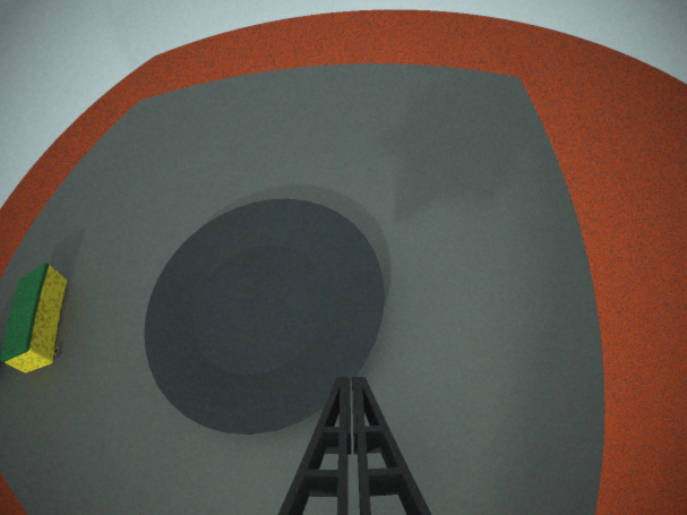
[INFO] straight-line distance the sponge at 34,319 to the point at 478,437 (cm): 40
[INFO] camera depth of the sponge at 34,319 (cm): 20
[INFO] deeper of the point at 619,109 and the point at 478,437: point at 619,109
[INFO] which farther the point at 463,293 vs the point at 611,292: point at 611,292
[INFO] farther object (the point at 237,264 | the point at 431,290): point at 237,264
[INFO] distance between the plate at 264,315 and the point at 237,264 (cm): 5
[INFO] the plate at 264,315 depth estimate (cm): 21
